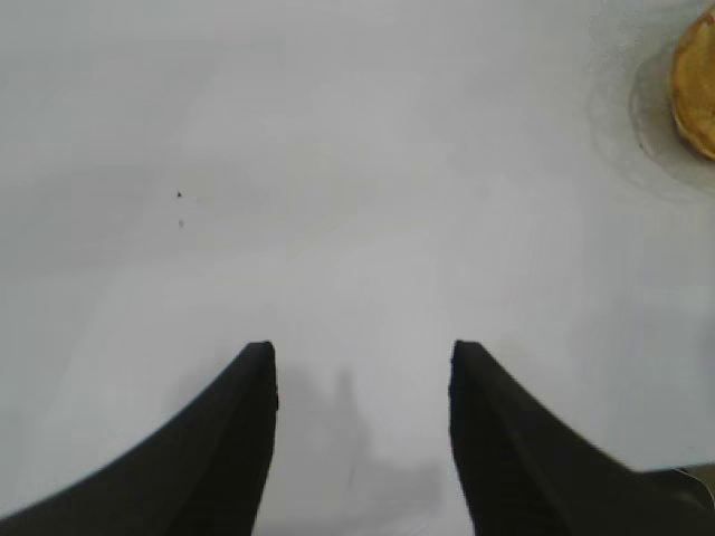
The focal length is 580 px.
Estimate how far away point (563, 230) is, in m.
0.34
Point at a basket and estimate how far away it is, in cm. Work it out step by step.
Pixel: (694, 83)
Edge pixels: (690, 25), (690, 152)
Span in the image = 152 - 25 = 127 px
Real span ≈ 7.4 cm
Depth = focal length × real span / span in the image = 580 × 7.4 / 127 = 33.8 cm
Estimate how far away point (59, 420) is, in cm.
31.3
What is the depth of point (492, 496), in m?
0.09
